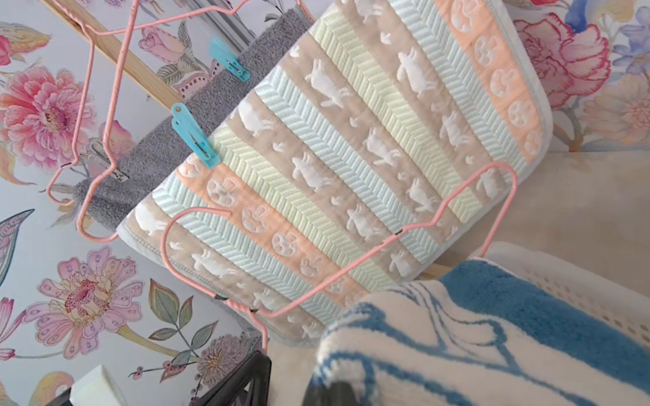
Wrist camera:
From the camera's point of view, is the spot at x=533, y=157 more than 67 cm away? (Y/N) N
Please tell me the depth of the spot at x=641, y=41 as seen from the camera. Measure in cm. around 38.8 cm
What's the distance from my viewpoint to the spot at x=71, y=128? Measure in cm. around 59.5 cm
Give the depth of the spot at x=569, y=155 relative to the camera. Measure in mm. around 558 mm
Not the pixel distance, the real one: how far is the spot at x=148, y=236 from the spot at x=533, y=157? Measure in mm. around 374 mm
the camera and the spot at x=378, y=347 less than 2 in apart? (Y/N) N
